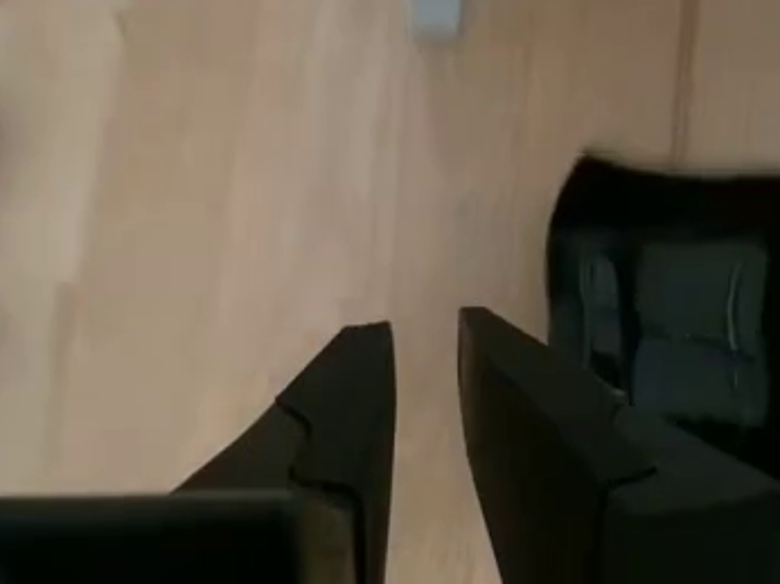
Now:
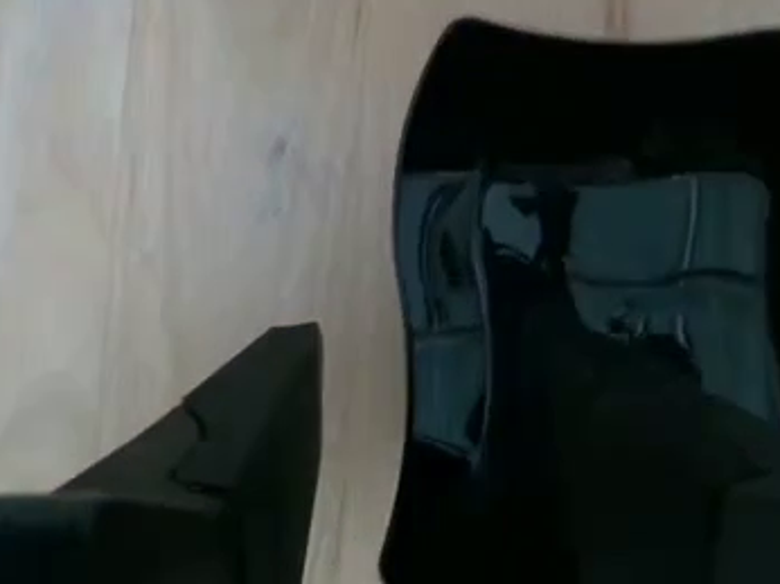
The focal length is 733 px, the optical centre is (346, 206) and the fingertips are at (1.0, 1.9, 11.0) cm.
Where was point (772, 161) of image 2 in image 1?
[768, 238]
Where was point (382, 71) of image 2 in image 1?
[530, 168]
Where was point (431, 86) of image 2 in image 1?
[565, 199]
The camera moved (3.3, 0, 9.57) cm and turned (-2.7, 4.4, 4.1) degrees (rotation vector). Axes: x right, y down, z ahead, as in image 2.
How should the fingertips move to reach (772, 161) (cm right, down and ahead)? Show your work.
In image 1: (768, 238)
Lens distortion: small
Without the rotation = (768, 238) rotated by (2.7, -4.4, -4.1) degrees = (696, 176)
Shift in x = 696 - 772 = -76 px
Pixels from centre = 696 - 346 = 350 px
Depth = (focal length * move right - pixels from centre * move ahead) / shift = (733 * 3.3 - 350 * 9.57) / (-76) = (2418.9 - 3349.5) / (-76) = -930.6 / (-76) = 12.2 cm
Right of the camera = (x - centre x) * depth / focal length = (772 - 346) * 12.2 / 733 = 7.1 cm
Down from the camera = (y - centre y) * depth / focal length = (161 - 206) * 12.2 / 733 = -0.7 cm
From the fingertips = (right, down, depth) - fingertips = (7.1, -0.7, 12.2) - (1.0, 1.9, 11.0) = (6.1, -2.6, 1.2) cm
Between the fingers? no
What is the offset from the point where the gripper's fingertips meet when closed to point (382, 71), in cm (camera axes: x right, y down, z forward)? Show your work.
In image 1: (530, 168)
Lens distortion: small
Without the rotation = (530, 168) rotated by (2.7, -4.4, -4.1) degrees = (467, 123)
Shift in x = 467 - 382 = 85 px
Pixels from centre = 467 - 346 = 121 px
Depth = (focal length * move right - pixels from centre * move ahead) / shift = (733 * 3.3 - 121 * 9.57) / 85 = (2418.9 - 1157.97) / 85 = 1260.93 / 85 = 14.8 cm
Right of the camera = (x - centre x) * depth / focal length = (382 - 346) * 14.8 / 733 = 0.7 cm
Down from the camera = (y - centre y) * depth / focal length = (71 - 206) * 14.8 / 733 = -2.7 cm
From the fingertips = (right, down, depth) - fingertips = (0.7, -2.7, 14.8) - (1.0, 1.9, 11.0) = (-0.3, -4.6, 3.8) cm
Between the fingers? no
